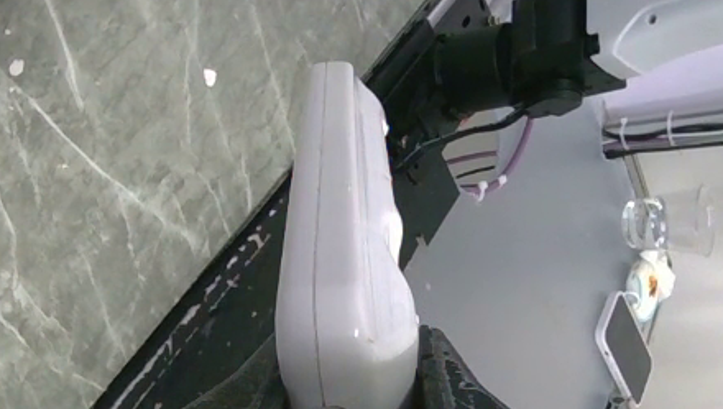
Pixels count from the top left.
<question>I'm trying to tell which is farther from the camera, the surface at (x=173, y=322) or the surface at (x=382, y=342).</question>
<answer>surface at (x=173, y=322)</answer>
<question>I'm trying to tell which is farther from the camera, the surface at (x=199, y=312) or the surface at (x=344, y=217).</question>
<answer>surface at (x=199, y=312)</answer>
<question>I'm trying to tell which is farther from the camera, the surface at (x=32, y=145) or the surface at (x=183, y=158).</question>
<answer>surface at (x=183, y=158)</answer>
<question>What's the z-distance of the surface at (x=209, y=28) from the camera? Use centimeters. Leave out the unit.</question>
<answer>41.0</answer>
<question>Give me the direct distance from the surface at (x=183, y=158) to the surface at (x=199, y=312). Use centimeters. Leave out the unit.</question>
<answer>8.3</answer>
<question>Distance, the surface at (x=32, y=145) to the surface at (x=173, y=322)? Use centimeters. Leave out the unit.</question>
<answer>11.2</answer>
